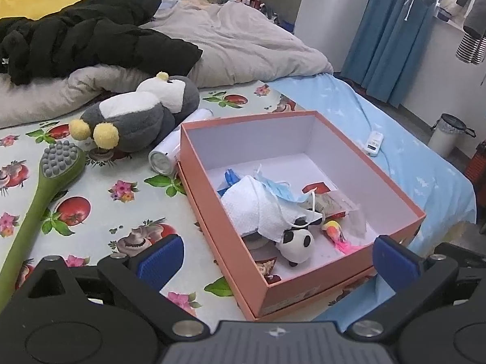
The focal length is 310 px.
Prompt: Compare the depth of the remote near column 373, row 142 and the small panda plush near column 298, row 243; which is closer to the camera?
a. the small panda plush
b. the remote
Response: a

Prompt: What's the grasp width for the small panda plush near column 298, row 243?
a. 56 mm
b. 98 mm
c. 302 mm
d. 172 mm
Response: a

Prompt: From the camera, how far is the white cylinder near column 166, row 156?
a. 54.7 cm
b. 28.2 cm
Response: a

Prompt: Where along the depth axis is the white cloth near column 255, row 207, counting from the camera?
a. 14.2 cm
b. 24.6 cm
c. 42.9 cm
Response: c

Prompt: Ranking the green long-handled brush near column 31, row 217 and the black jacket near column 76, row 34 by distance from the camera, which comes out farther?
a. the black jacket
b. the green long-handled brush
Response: a

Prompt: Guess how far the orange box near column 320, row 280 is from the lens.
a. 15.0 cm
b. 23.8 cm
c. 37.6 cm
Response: c

